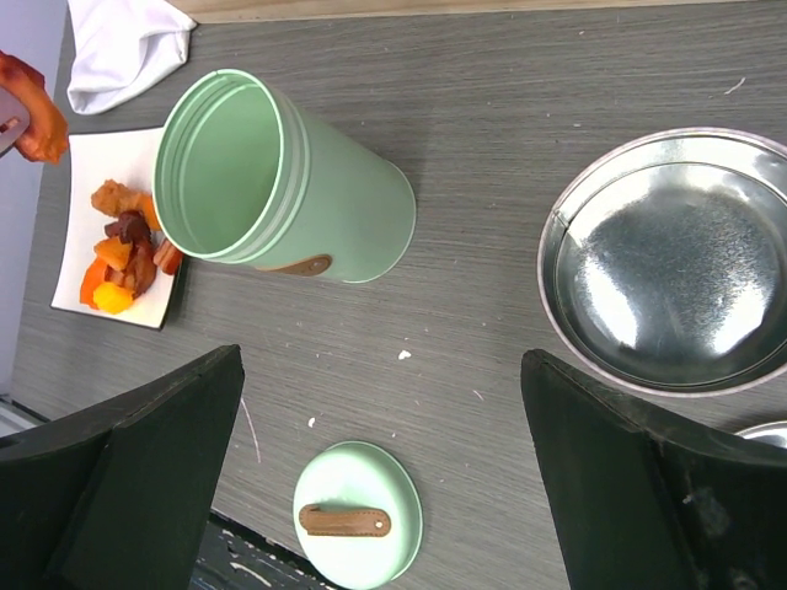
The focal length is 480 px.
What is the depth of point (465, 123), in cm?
36.3
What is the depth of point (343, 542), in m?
0.36
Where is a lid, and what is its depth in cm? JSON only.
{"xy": [357, 503], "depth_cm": 36.0}
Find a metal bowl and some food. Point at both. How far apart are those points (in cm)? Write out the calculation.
Metal bowl: at (662, 248), depth ≈ 29.0 cm
Food: at (42, 141), depth ≈ 30.4 cm
Offset across the image ≈ 39.2 cm
Depth offset = 30.4 − 29.0 = 1.4 cm
Distance = √(offset across the image² + depth offset²) = √(39.2² + 1.4²) = 39.2 cm
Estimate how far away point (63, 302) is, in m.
0.57
